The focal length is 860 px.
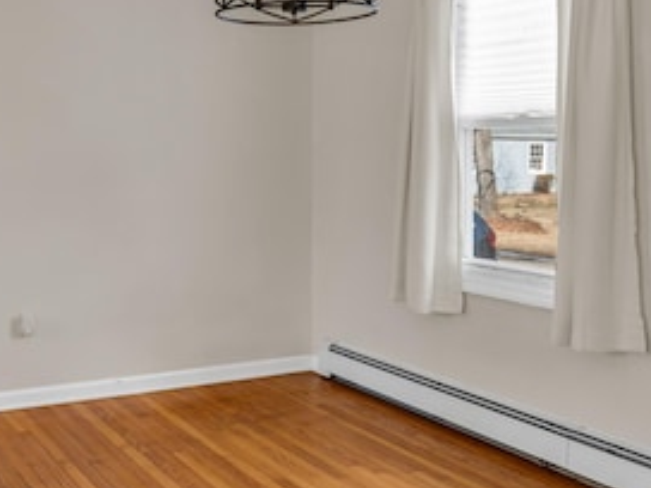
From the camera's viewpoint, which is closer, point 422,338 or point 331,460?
point 331,460

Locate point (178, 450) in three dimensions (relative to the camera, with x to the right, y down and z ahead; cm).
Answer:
(-64, 88, 370)

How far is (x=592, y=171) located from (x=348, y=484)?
1.49 m

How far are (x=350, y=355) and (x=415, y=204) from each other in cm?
104

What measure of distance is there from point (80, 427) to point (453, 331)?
5.84ft

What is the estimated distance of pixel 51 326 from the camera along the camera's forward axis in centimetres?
417

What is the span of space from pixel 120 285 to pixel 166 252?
308 millimetres

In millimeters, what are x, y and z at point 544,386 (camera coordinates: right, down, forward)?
(861, 566, 3835)

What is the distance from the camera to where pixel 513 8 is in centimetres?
388

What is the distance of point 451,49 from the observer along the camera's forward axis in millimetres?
4060

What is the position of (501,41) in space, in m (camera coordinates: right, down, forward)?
(0.76, -0.90, 3.94)

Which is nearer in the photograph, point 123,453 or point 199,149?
point 123,453

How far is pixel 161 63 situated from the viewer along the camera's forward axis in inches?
173

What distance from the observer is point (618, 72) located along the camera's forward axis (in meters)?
3.33

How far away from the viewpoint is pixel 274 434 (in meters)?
3.99

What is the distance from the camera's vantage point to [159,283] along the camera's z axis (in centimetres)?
450

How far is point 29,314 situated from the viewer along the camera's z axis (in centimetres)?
409

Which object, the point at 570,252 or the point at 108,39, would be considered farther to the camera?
the point at 108,39

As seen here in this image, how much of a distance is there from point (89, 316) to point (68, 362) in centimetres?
25

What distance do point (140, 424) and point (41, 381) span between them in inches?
22.7

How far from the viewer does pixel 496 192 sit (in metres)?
4.10
